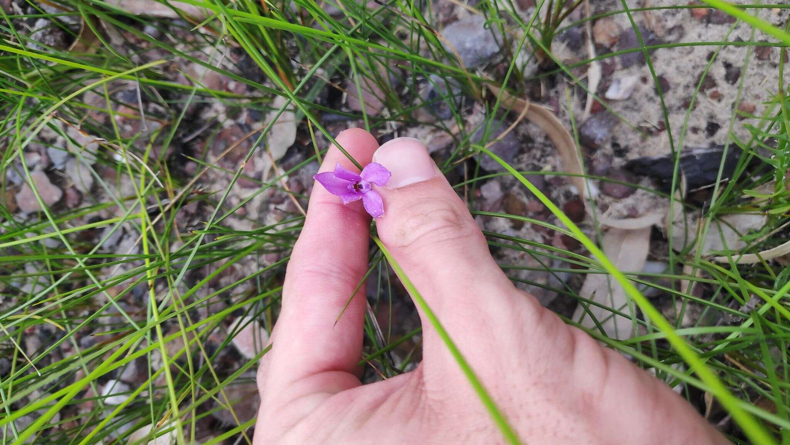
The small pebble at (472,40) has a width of 20 mm.
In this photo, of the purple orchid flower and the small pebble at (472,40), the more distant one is the small pebble.
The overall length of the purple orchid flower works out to 18 mm.
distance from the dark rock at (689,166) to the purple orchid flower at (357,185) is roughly 107 mm
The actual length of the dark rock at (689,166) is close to 34 mm.
